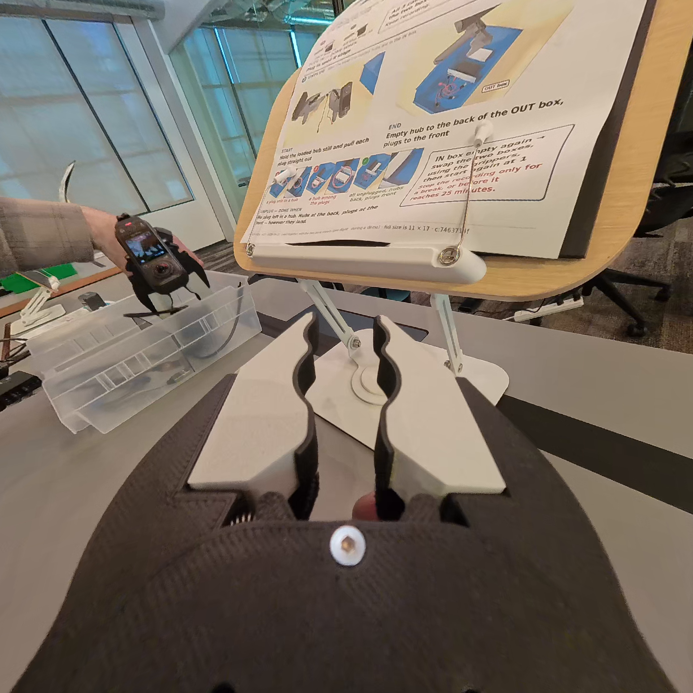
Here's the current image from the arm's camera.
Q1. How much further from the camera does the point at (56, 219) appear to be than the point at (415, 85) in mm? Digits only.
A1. 158

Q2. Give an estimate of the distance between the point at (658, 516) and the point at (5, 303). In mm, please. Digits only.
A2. 2124

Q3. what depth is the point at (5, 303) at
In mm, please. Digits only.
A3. 1332

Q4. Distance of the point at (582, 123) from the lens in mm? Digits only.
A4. 149

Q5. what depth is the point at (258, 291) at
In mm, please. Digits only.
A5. 710

